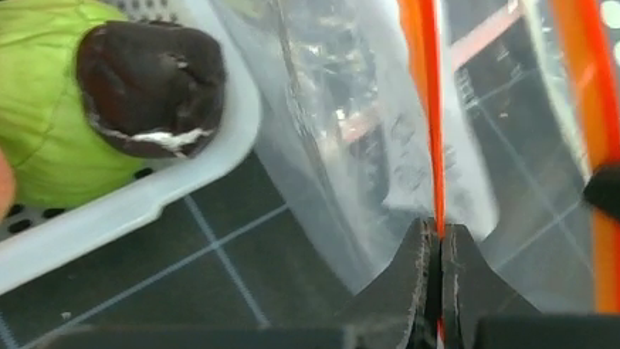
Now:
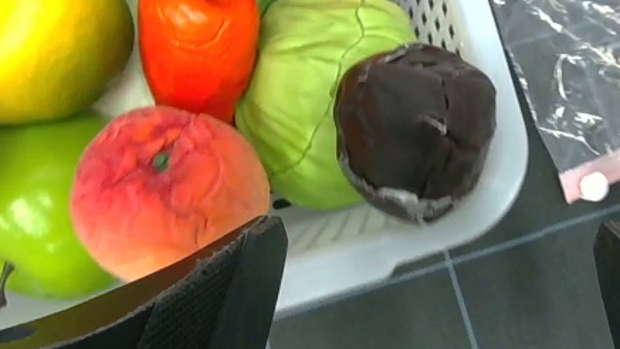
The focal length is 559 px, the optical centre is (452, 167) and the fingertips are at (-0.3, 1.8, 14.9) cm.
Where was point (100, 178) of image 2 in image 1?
out of view
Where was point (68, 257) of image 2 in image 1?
out of view
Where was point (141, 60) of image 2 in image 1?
out of view
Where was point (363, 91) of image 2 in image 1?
[103, 43]
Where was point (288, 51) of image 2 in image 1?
[11, 43]
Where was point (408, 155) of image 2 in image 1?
[156, 95]
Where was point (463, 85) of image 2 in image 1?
[190, 36]
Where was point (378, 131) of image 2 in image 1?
[124, 78]
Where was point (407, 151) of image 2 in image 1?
[155, 90]
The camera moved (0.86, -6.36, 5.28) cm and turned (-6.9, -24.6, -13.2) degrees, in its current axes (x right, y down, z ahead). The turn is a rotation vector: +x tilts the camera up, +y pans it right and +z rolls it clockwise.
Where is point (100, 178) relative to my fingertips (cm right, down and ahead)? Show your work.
In image 1: out of view, so can't triangulate
Depth by eye ≈ 17.7 cm
Right of the camera ≈ -11.3 cm
Down from the camera ≈ 0.3 cm
Offset = (right, down, depth) - fingertips = (-11.3, 0.3, 17.7) - (-0.3, 1.8, 14.9) = (-11.0, -1.5, 2.8) cm
Between the fingers? no
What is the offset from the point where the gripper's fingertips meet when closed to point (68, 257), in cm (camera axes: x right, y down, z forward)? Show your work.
In image 1: out of view, so can't triangulate
Depth by eye ≈ 20.8 cm
Right of the camera ≈ -14.5 cm
Down from the camera ≈ 3.4 cm
Offset = (right, down, depth) - fingertips = (-14.5, 3.4, 20.8) - (-0.3, 1.8, 14.9) = (-14.2, 1.6, 5.9) cm
Between the fingers? no
